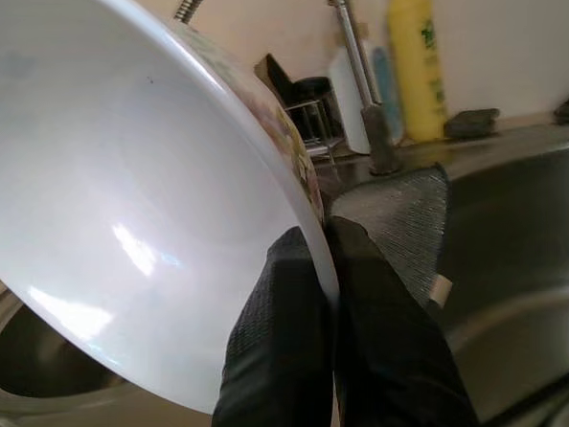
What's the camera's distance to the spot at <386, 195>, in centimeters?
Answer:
37.9 centimeters.
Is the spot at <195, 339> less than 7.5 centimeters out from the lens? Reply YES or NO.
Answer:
NO.
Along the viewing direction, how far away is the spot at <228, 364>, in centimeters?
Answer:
6.1 centimeters.
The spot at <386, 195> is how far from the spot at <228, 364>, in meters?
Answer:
0.338 meters.
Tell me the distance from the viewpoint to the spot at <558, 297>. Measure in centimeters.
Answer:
40.5 centimeters.
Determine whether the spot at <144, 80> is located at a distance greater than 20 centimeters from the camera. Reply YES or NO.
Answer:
NO.
